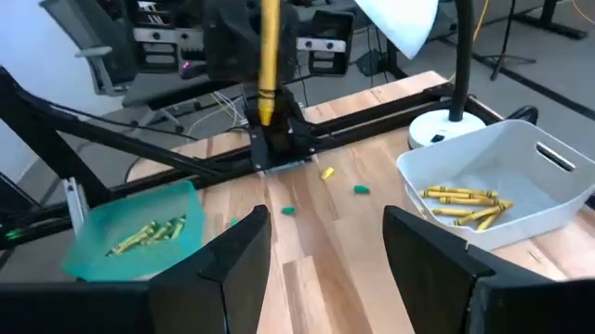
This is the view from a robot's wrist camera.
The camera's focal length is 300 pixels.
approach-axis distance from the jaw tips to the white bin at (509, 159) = 32.1 centimetres.
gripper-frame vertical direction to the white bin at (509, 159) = Down.
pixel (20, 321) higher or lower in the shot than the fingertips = Lower.
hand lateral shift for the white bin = Right 29.2 centimetres.
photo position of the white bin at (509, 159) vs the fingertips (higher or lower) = Higher.
